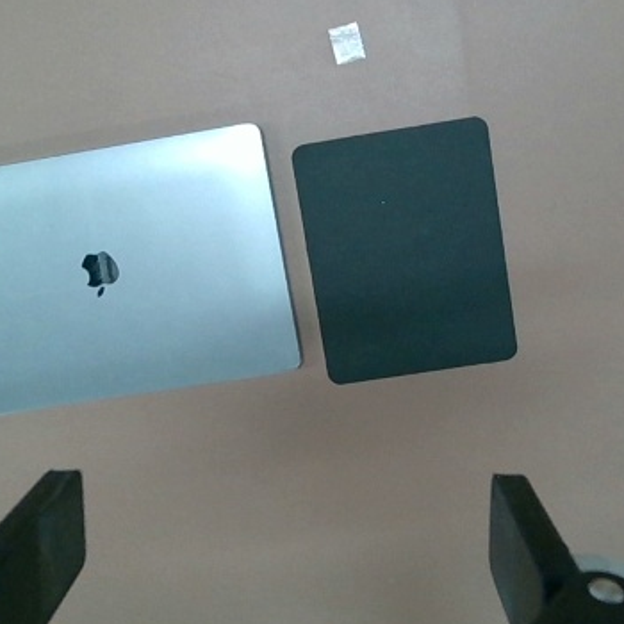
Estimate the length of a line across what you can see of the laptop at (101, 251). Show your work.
Actual span ≈ 21.0 cm
Edge pixels: (85, 153), (126, 395)
Apparent span = sqrt((126 - 85)^2 + (395 - 153)^2) = 245 px
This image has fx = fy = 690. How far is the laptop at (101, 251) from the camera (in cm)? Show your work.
Depth = focal length * actual span / apparent span = 690 * 21.0 / 245 = 59.1 cm
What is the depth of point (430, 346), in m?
0.588
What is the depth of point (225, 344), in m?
0.587
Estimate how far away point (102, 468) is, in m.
0.613
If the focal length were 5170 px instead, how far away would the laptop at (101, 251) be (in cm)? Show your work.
Depth = focal length * actual span / apparent span = 5170 * 21.0 / 245 = 443.1 cm
